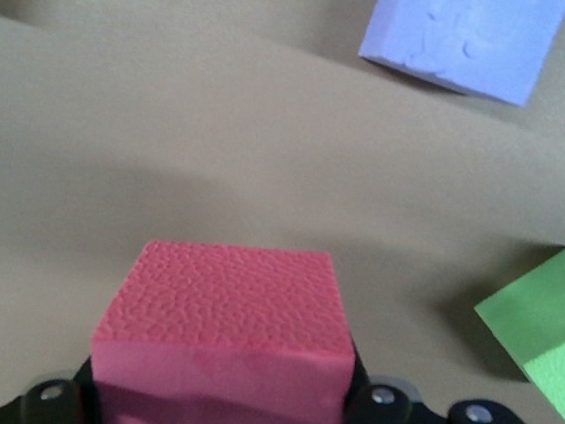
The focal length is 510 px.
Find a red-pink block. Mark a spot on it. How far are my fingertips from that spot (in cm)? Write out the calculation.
Where the fingertips would meet: at (230, 362), depth ≈ 16.4 cm
Red-pink block: at (225, 351), depth ≈ 11.1 cm
Ahead = object depth - fingertip depth = 11.1 - 16.4 = -5.3 cm
Right of the fingertips ≈ 0.2 cm
Down from the fingertips ≈ -2.3 cm
Straight-line distance = √(ahead² + right² + down²) = √((-5.3)² + 0.2² + (-2.3)²) = 5.8 cm
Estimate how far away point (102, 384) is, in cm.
12.1
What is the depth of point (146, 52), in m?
0.261
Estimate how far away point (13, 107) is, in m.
0.271
